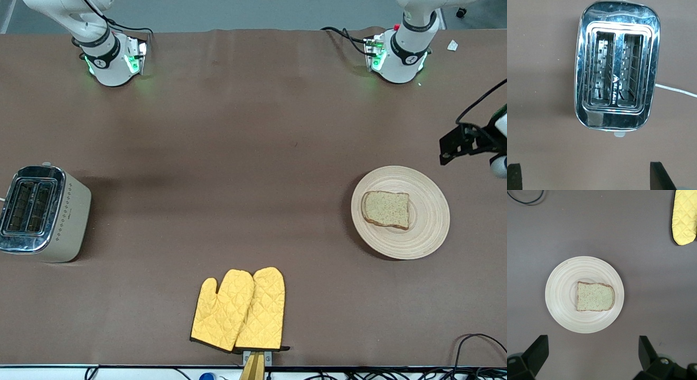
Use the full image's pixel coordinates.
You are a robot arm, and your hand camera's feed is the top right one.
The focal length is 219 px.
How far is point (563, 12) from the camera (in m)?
0.56
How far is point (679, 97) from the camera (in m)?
0.61
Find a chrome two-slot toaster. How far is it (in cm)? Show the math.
Pixel: (617, 72)
Endpoints: (609, 131), (621, 0)
Span in pixels = sqrt((621 - 609)**2 + (131 - 0)**2) = 132 px
True span ~ 24.7 cm
Distance = focal length * true span / span in pixels = 219 * 24.7 / 132 = 41.0 cm
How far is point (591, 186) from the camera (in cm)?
65.8
